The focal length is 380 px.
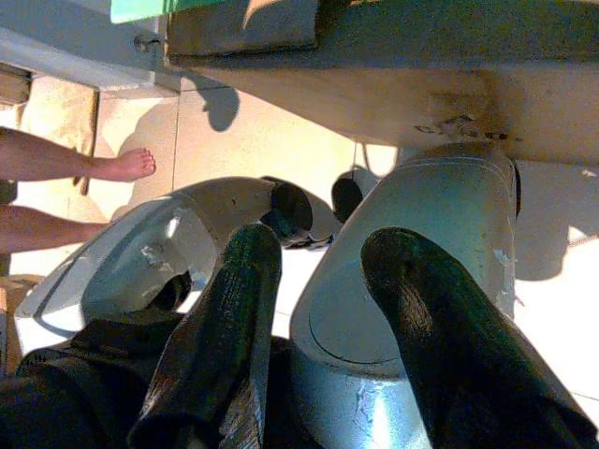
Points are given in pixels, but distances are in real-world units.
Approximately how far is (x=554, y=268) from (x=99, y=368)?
61.7 cm

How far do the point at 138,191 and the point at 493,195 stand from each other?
1.00m

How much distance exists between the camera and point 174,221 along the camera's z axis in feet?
0.95

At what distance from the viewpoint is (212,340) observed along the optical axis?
0.06 meters

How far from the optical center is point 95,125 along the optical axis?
1.14m

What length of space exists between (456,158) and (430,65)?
68mm

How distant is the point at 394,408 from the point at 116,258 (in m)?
0.21

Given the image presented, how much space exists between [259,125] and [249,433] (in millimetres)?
812

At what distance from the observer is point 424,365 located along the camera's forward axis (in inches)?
2.80

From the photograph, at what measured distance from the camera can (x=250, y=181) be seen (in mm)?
411

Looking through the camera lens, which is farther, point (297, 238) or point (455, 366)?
point (297, 238)

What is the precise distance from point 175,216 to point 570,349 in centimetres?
59.4

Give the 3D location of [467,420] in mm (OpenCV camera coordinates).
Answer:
(27, 32, 60)

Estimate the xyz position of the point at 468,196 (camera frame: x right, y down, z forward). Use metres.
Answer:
(0.083, -0.011, 0.182)

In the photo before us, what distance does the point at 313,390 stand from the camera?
127mm

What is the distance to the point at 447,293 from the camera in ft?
0.23

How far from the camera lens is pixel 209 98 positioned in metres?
0.91

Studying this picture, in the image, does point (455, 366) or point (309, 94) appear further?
point (309, 94)

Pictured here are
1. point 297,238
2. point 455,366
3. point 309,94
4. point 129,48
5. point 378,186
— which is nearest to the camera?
point 455,366

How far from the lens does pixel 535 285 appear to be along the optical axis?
0.58m

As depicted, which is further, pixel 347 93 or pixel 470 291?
pixel 347 93

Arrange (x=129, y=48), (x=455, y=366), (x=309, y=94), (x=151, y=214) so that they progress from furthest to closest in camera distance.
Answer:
(x=129, y=48) > (x=309, y=94) > (x=151, y=214) > (x=455, y=366)

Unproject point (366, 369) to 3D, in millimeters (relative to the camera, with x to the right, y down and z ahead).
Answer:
(21, 45, 114)
